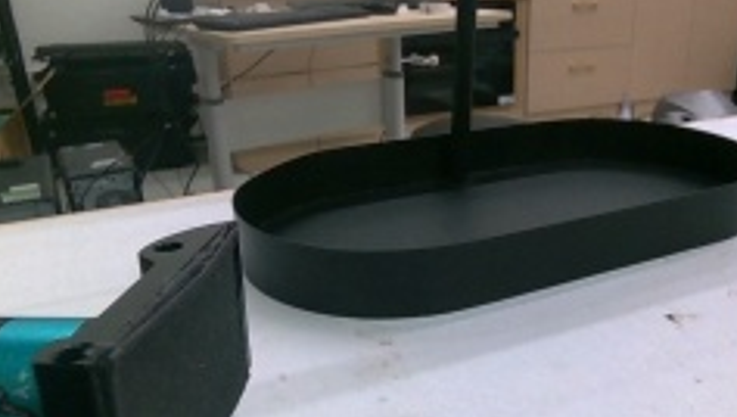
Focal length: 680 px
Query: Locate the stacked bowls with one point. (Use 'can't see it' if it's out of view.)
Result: can't see it
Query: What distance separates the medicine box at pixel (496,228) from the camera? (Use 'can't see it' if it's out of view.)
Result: can't see it
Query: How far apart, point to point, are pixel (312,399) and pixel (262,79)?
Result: 1.872 meters
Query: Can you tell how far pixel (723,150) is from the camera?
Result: 0.397 meters
